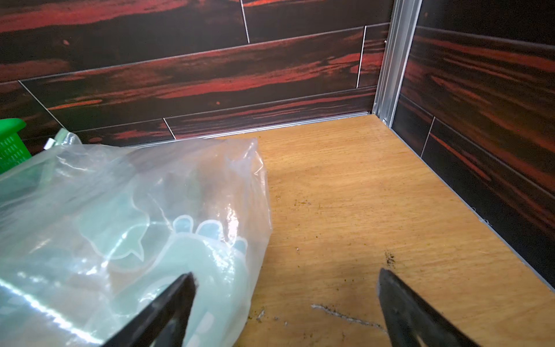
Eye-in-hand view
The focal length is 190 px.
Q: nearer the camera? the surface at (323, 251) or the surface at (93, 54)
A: the surface at (323, 251)
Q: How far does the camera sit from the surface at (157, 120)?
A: 44.7 cm
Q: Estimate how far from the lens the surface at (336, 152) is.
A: 34.5 cm
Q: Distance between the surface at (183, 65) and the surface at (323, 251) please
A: 40.2 cm
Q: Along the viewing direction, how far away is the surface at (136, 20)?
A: 33.4 cm
